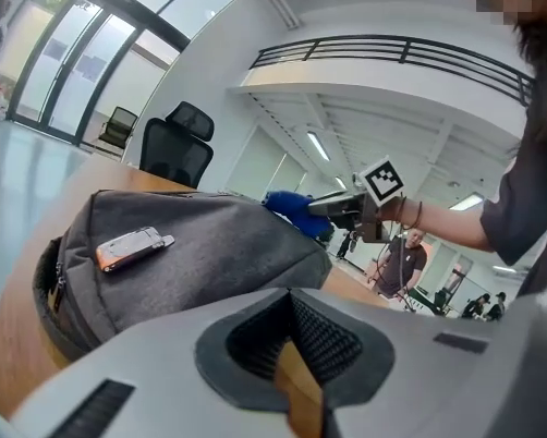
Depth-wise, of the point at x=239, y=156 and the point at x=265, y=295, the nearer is the point at x=265, y=295.
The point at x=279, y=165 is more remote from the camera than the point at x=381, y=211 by 15.1 ft.
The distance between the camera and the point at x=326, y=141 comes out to 11.3 ft.
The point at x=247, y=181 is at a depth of 14.8 ft.
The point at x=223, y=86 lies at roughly 9.2 ft from the camera.
